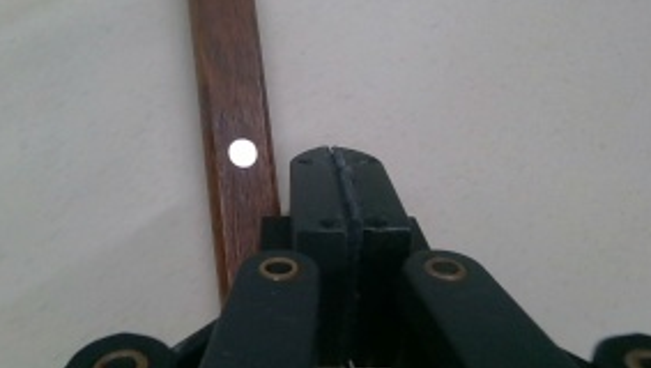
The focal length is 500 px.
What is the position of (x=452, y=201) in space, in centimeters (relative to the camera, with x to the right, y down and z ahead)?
(3.1, 0.4, 12.7)

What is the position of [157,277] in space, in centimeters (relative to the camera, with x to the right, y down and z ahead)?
(-3.5, 2.0, 10.2)

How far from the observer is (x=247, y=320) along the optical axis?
60 millimetres

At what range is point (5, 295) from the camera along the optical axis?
0.306 feet

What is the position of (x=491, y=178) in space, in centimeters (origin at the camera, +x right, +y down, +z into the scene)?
(4.2, -0.1, 13.2)

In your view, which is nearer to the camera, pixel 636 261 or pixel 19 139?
pixel 19 139

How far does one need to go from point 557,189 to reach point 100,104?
0.383 ft

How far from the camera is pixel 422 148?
0.13 metres

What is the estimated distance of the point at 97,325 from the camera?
0.10 meters

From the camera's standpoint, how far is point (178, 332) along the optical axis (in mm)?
99

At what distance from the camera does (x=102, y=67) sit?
114mm

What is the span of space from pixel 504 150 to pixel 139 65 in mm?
96

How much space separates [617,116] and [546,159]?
0.099 feet

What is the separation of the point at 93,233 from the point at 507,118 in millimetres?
109

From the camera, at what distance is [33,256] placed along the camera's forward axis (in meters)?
0.10

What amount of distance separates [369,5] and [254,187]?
0.240ft

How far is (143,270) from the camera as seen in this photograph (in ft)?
0.33

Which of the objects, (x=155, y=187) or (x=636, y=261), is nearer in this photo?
(x=155, y=187)

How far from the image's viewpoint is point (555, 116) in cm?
14.4

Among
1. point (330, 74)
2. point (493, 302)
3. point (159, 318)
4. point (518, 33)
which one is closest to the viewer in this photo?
point (493, 302)

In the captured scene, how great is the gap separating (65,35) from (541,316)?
13.2 centimetres

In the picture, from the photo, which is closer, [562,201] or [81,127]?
[81,127]

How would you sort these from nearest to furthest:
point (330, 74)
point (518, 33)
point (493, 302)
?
point (493, 302), point (330, 74), point (518, 33)
